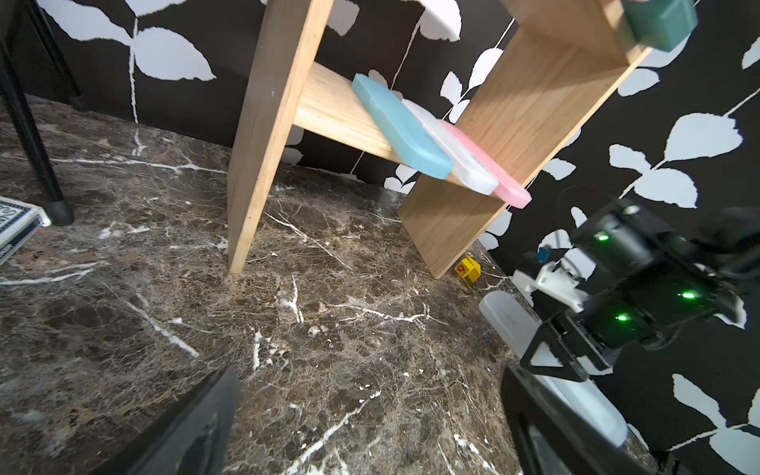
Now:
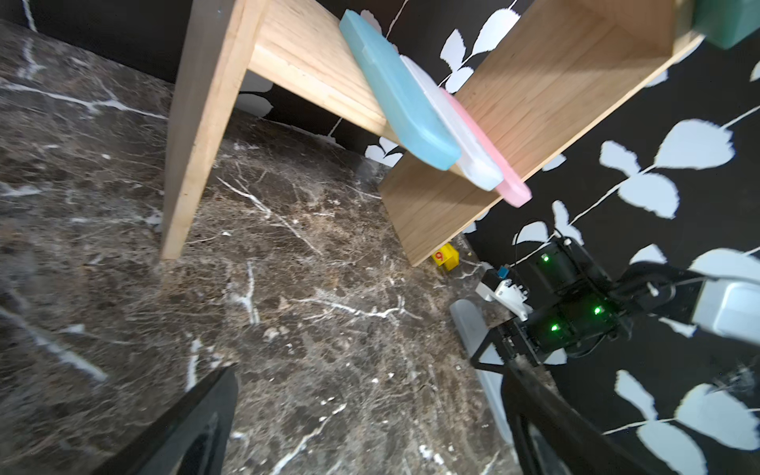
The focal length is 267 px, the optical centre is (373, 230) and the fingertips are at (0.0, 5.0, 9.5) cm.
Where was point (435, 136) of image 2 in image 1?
[430, 153]
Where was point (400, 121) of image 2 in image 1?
[401, 146]
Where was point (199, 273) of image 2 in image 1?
[256, 284]
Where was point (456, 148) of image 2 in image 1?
[448, 161]
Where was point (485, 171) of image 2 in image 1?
[481, 178]
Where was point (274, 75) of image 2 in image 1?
[308, 126]
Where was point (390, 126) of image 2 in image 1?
[393, 150]
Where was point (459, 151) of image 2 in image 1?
[452, 163]
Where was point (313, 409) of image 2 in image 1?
[353, 393]
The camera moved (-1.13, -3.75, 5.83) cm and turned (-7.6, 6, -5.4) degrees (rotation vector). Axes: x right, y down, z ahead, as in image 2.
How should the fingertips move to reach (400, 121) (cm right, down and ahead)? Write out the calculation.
In image 1: (401, 146)
Lens distortion: small
With the camera's turn undone = (401, 146) rotated by (7.6, -6, 5.4) degrees = (383, 108)
Shift in x = 383 - 400 = -17 px
Pixels from centre = 383 - 373 = 10 px
Depth = (focal length * move right - pixels from centre * move ahead) / shift = (267 * (-1.13) - 10 * 5.83) / (-17) = (-301.71 - 58.3) / (-17) = -360.01 / (-17) = 21.2 cm
Right of the camera ~ 2.2 cm
Down from the camera ~ -8.1 cm
From the fingertips = (right, down, depth) - fingertips = (2.2, -8.1, 21.2) - (0.0, 5.0, 9.5) = (2.2, -13.1, 11.7) cm
Would closing now pinch that exact spot? no
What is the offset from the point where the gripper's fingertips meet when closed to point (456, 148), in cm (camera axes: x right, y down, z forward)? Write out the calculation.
In image 1: (448, 161)
Lens distortion: small
With the camera's turn undone = (448, 161) rotated by (7.6, -6, 5.4) degrees = (429, 130)
Shift in x = 429 - 456 = -27 px
Pixels from centre = 429 - 373 = 56 px
Depth = (focal length * move right - pixels from centre * move ahead) / shift = (267 * (-1.13) - 56 * 5.83) / (-27) = (-301.71 - 326.48) / (-27) = -628.19 / (-27) = 23.3 cm
Right of the camera ~ 7.3 cm
Down from the camera ~ -6.7 cm
From the fingertips = (right, down, depth) - fingertips = (7.3, -6.7, 23.3) - (0.0, 5.0, 9.5) = (7.3, -11.7, 13.8) cm
Would closing now pinch that exact spot? no
